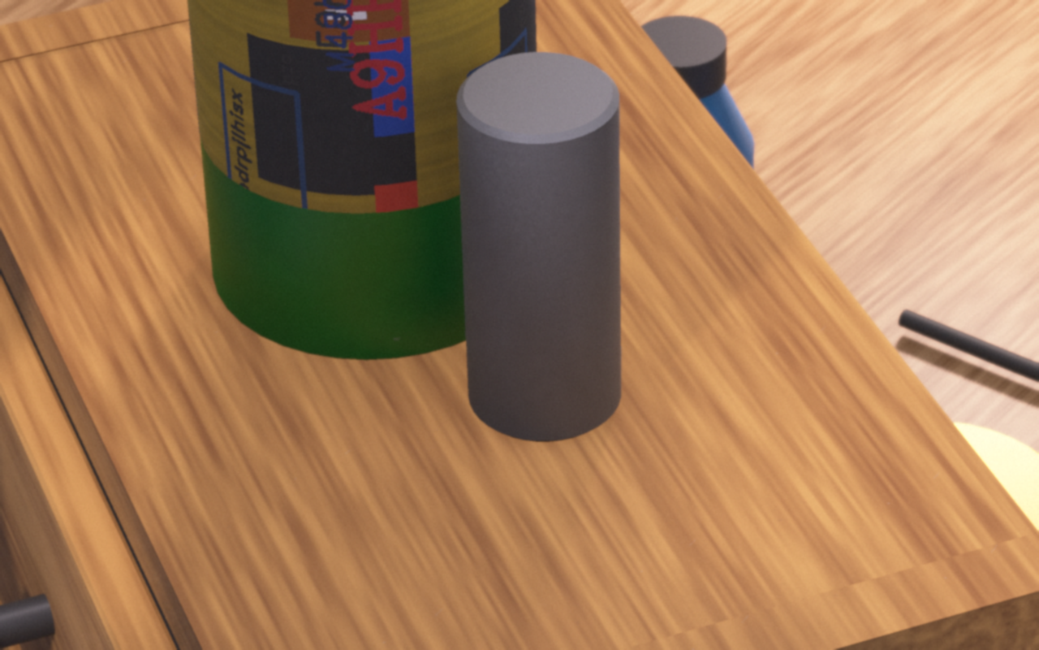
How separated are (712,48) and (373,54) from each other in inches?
15.21

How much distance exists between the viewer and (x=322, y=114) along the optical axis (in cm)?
76.6

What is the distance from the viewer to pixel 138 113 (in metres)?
0.886

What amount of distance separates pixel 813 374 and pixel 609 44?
14.3cm

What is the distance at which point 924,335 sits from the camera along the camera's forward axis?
1.216m

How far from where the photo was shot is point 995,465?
95.2 cm

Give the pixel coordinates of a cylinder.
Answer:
(541,244)

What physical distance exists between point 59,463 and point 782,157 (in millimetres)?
548

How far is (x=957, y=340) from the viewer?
47.53 inches

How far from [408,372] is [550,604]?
0.276ft

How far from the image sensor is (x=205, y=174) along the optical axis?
2.650 feet

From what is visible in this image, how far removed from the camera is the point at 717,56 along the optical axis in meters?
1.127

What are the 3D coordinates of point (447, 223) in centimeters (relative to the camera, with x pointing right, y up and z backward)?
(-1.6, 2.2, -78.8)

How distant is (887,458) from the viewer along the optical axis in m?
0.773

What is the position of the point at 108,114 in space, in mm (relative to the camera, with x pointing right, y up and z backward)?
(-101, 52, -886)

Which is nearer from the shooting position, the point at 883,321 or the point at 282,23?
the point at 282,23

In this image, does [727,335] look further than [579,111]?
Yes
